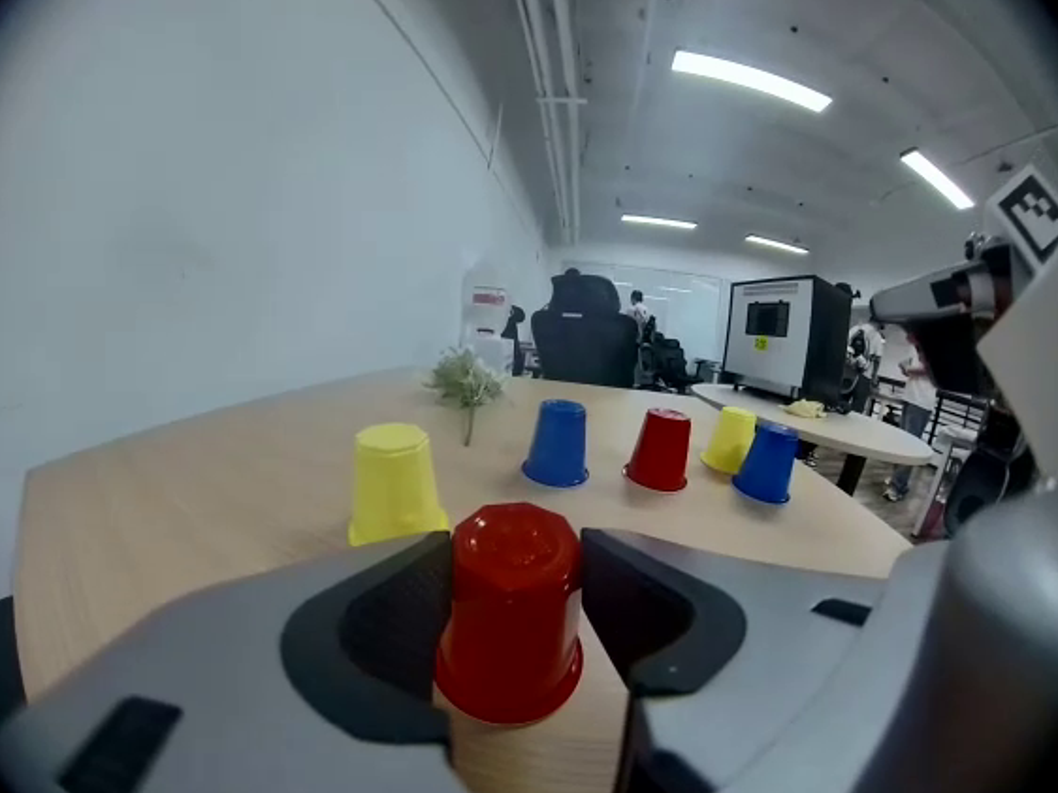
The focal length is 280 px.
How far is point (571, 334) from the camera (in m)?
1.24
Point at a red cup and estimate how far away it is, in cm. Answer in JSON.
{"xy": [663, 443], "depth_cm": 27.3}
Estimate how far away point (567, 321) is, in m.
1.22
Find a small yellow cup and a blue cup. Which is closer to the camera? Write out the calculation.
Small yellow cup: pixel (396, 500), depth ≈ 16.0 cm
Blue cup: pixel (554, 464), depth ≈ 27.5 cm
Comparison: 16.0 < 27.5
Closer: small yellow cup
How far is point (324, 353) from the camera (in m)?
0.74
